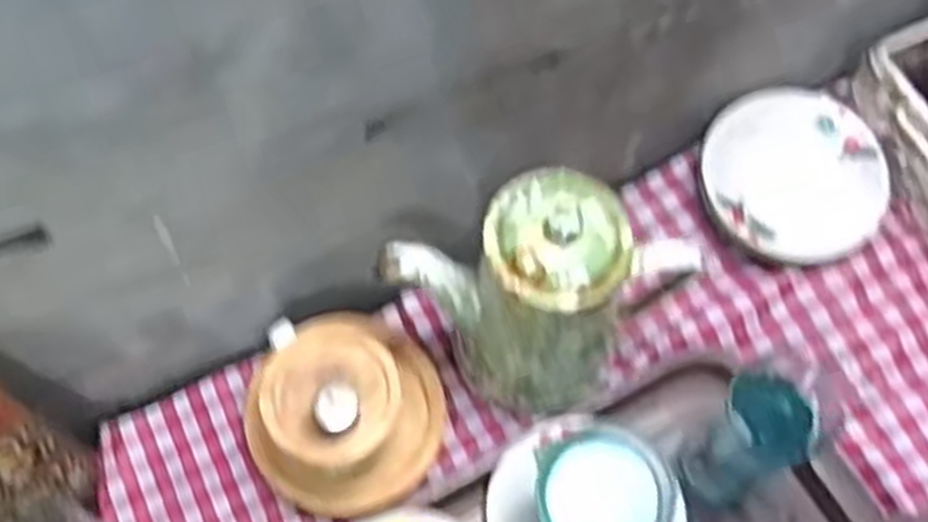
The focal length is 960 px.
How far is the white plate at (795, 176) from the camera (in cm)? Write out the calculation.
Edge pixels: (698, 176), (890, 176)
True size ≈ 15.6 cm
Size in pixels = 890 - 698 = 192 px
Depth = focal length × true size / size in pixels = 960 × 15.6 / 192 = 78.0 cm
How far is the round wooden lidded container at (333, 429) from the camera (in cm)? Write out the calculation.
Edge pixels: (345, 313), (345, 520)
True size ≈ 15.3 cm
Size in pixels = 520 - 313 = 207 px
Depth = focal length × true size / size in pixels = 960 × 15.3 / 207 = 71.0 cm
